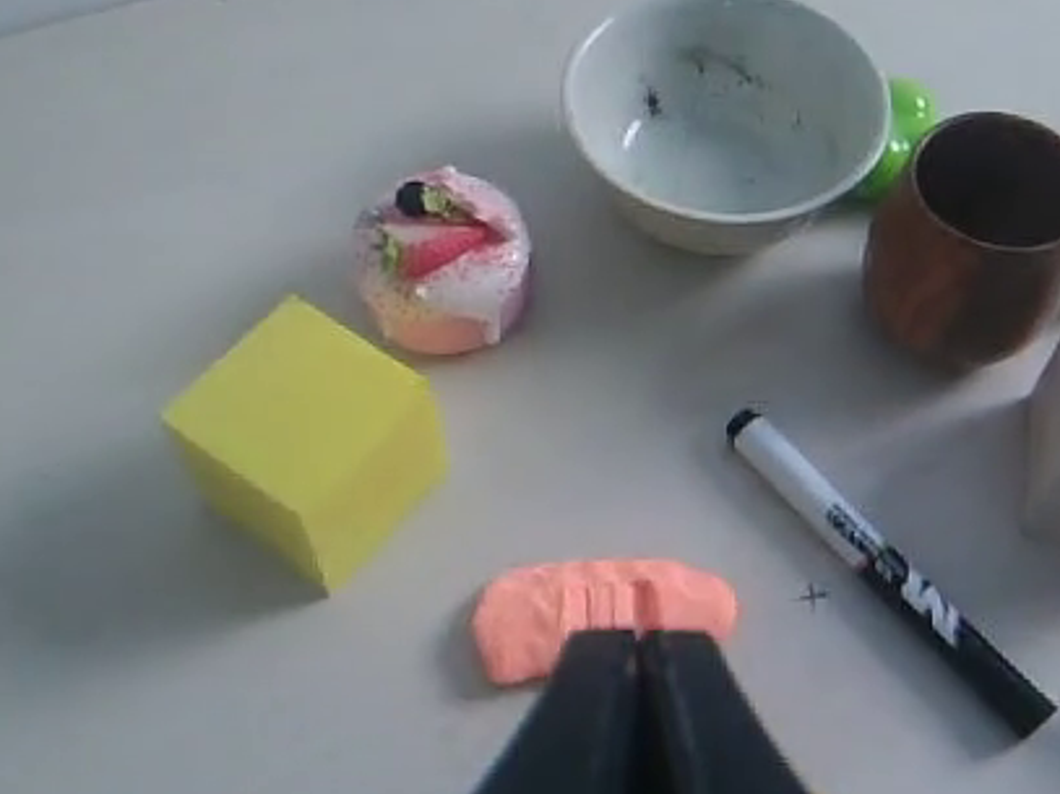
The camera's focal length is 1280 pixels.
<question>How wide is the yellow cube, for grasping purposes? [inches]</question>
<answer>I'd put it at 3.1 inches.</answer>
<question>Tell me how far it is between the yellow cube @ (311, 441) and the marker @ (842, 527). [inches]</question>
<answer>I get 7.1 inches.</answer>
